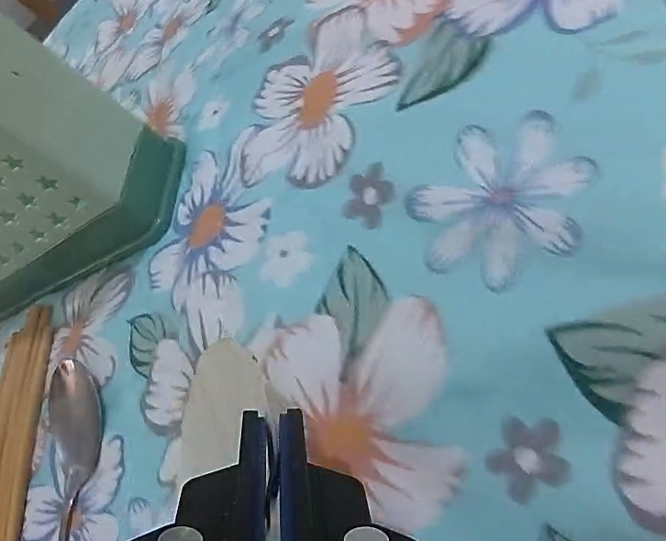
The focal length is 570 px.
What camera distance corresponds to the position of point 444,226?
13.9 cm

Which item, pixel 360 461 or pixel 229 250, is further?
pixel 229 250

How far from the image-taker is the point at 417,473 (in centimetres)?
11.9

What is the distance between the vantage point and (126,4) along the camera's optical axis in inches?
14.59

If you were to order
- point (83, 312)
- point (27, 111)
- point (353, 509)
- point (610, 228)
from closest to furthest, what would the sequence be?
1. point (353, 509)
2. point (610, 228)
3. point (27, 111)
4. point (83, 312)

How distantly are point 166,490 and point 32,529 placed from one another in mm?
88

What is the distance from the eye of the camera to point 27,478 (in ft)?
0.683

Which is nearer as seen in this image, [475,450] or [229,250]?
[475,450]

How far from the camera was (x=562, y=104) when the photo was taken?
0.130 metres

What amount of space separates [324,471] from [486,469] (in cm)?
3.7

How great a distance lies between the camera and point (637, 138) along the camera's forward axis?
0.116 m

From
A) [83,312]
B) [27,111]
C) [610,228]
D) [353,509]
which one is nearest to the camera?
[353,509]

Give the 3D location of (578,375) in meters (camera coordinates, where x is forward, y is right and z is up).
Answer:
(0.107, 0.051, -0.021)

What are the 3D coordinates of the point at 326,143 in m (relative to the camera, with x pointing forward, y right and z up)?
(0.176, -0.002, 0.040)

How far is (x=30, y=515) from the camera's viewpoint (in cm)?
19.6

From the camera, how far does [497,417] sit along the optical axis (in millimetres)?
114

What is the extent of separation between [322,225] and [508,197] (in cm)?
5.6

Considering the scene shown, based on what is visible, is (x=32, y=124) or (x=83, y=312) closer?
(x=32, y=124)

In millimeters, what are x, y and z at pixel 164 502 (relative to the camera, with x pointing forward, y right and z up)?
(158, -51, -71)

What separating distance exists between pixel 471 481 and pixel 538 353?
31 millimetres

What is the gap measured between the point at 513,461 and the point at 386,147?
93 millimetres

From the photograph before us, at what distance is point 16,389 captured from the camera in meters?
0.236

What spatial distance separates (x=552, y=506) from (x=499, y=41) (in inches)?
4.82
